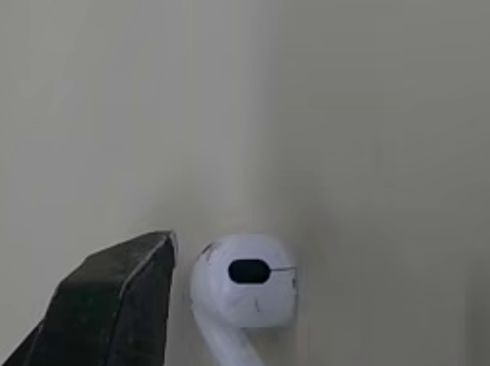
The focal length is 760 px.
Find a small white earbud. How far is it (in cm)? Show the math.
Position in the image: (243, 289)
Edges: (198, 323), (285, 323)
Apparent size = 285 - 198 = 87 px
Real size ≈ 1.4 cm
Depth = focal length × real size / apparent size = 760 × 1.4 / 87 = 12.2 cm
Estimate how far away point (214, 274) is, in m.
0.118
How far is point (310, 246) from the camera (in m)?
0.121
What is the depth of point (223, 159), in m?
0.119
